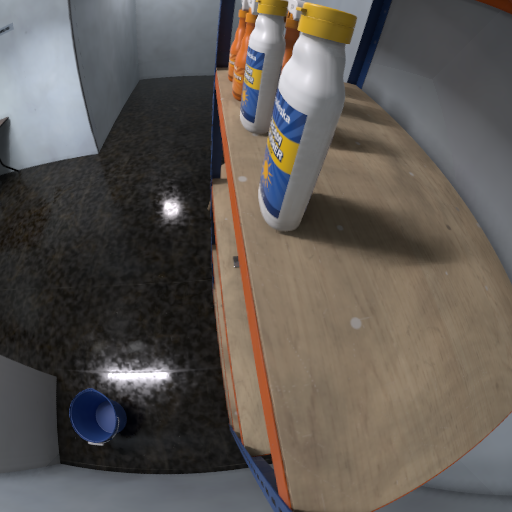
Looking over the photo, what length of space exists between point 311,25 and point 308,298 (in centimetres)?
22.5

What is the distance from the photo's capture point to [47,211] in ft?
6.209

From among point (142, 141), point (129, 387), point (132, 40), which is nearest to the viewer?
point (129, 387)

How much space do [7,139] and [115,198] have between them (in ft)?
5.923

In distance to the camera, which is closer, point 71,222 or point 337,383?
point 337,383

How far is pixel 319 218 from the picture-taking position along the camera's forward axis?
29.6 centimetres

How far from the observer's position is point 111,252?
1766 mm

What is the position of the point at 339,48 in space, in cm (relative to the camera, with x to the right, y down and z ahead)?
(5.9, -14.7, 13.7)

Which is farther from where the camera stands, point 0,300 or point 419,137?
point 0,300

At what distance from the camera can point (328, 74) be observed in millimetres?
144

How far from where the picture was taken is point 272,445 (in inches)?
7.13

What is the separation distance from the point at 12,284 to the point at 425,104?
2.637 metres

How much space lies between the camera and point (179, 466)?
1.074 metres

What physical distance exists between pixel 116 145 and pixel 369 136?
2.941 metres

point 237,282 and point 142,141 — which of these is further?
point 142,141

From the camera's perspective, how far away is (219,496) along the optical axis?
70.1cm

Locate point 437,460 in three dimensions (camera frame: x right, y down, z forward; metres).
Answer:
(0.174, 0.196, 0.152)

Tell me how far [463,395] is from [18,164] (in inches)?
153.01

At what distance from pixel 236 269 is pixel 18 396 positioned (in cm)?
132.5

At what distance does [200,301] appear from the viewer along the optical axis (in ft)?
5.459

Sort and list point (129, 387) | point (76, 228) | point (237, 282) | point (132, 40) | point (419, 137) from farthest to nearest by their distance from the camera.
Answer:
point (132, 40)
point (76, 228)
point (129, 387)
point (237, 282)
point (419, 137)

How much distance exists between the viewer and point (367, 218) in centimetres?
30.9

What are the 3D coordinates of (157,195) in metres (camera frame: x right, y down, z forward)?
(-0.863, -0.530, 2.138)
